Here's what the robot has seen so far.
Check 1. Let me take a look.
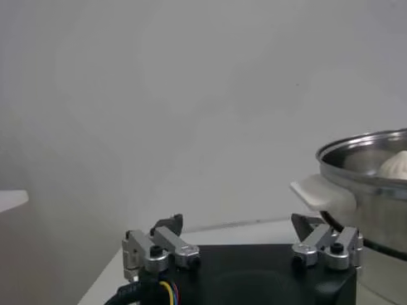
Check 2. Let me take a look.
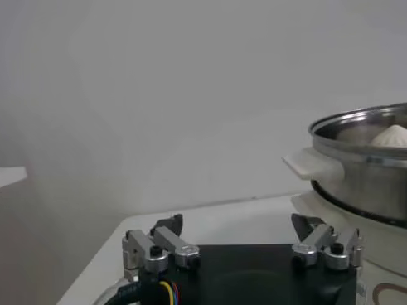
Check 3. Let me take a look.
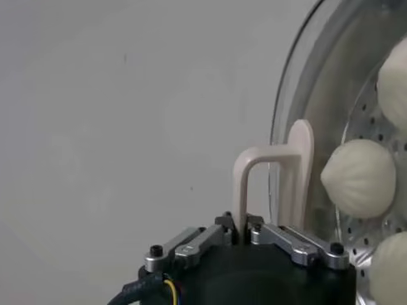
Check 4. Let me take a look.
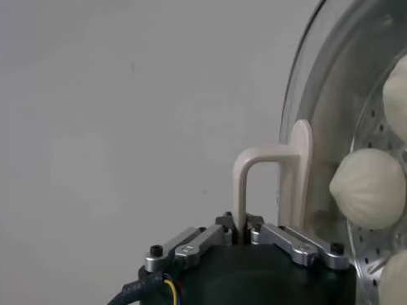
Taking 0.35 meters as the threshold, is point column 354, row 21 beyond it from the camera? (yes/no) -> no
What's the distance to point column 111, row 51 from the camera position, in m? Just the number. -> 0.500
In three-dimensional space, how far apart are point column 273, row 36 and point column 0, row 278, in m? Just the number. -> 0.701
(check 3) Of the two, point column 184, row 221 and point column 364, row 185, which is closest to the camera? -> point column 364, row 185
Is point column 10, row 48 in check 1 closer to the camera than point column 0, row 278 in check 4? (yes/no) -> no
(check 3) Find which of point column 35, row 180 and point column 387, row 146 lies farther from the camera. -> point column 35, row 180
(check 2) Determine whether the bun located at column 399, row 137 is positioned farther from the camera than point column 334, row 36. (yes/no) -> no
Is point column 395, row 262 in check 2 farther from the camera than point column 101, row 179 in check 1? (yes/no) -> no
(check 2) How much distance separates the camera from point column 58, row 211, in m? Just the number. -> 0.764
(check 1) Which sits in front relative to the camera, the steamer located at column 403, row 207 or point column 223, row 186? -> steamer located at column 403, row 207
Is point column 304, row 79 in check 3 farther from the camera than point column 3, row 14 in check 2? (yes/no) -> no
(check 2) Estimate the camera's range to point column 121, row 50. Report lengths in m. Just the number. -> 0.641
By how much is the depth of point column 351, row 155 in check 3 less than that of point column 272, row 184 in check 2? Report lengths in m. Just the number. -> 0.445
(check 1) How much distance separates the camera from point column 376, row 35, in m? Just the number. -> 0.582
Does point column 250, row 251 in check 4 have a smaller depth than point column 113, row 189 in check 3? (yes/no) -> yes
